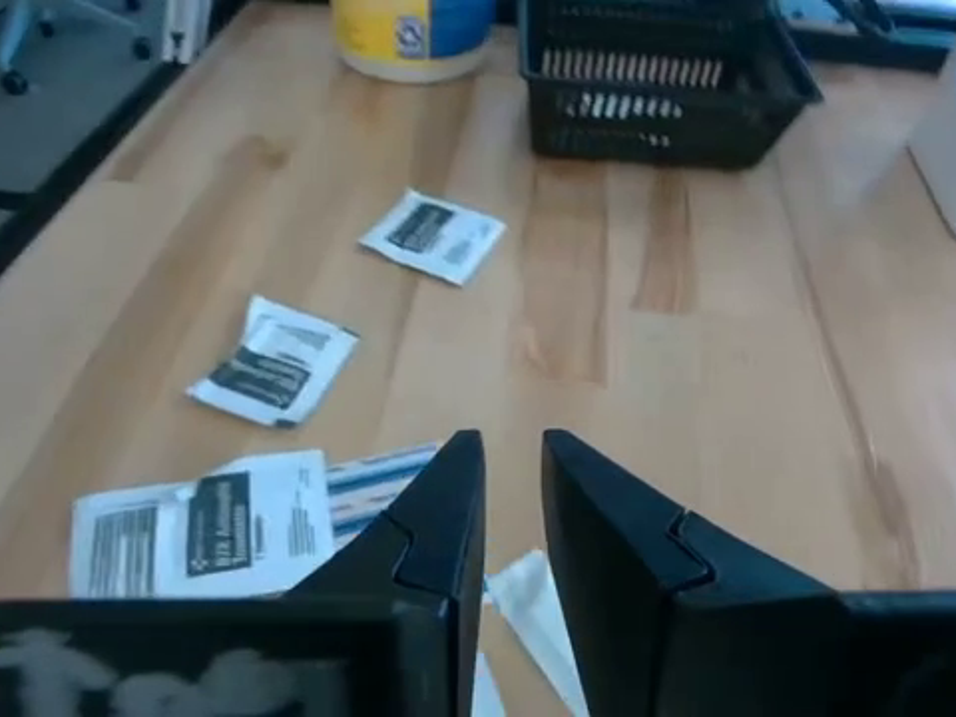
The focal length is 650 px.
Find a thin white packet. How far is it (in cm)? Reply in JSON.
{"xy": [218, 536], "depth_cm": 21.3}
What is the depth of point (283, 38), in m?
0.45
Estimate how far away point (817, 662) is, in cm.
4.0
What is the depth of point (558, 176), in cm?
35.9
